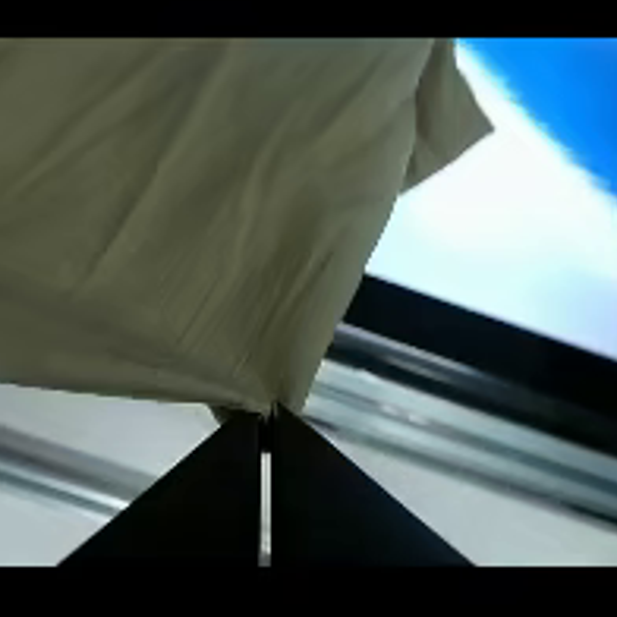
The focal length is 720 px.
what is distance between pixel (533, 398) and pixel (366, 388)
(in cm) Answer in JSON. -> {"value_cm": 10.1}
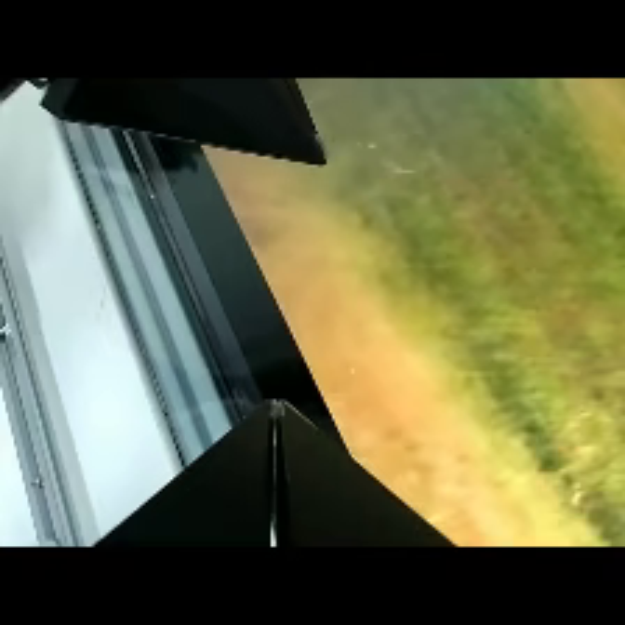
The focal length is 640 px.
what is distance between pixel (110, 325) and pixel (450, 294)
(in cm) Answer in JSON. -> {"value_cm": 25.0}
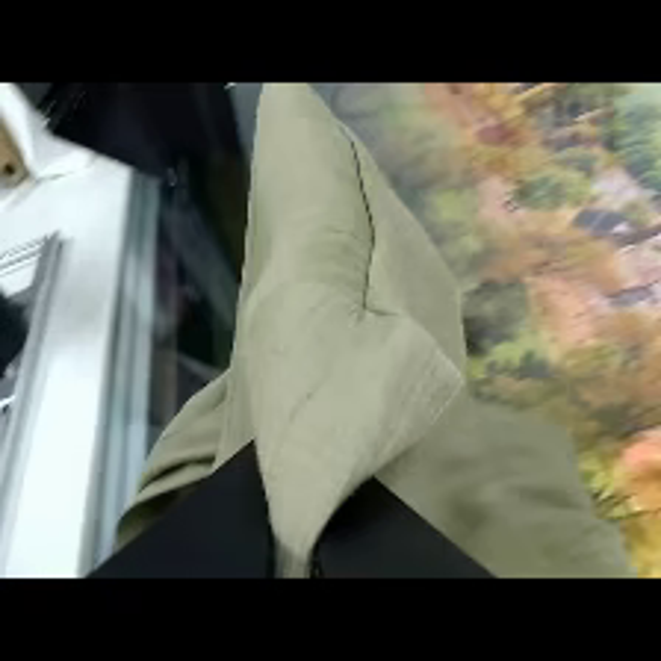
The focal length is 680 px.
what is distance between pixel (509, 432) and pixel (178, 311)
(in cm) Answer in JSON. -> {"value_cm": 37.3}
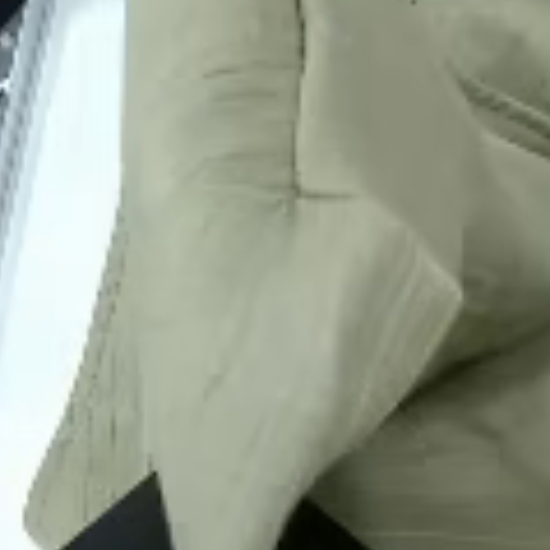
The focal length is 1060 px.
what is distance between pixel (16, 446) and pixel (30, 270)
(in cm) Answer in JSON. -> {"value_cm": 10.8}
